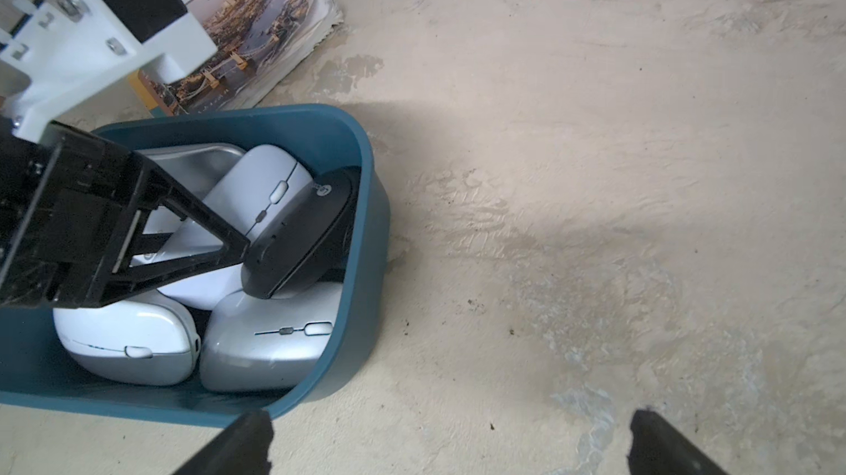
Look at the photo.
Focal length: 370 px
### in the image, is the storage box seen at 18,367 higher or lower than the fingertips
higher

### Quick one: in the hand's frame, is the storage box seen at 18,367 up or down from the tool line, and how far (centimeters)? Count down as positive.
8.6

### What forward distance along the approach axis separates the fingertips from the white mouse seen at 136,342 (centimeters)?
10.6

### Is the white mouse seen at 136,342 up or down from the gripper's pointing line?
down

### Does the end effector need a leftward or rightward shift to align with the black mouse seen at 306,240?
left

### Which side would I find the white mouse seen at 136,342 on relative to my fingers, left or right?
left

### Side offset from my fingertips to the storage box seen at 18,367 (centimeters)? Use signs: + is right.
-26.1

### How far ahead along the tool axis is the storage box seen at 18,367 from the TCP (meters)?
0.099

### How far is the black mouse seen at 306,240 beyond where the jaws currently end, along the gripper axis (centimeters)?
12.6

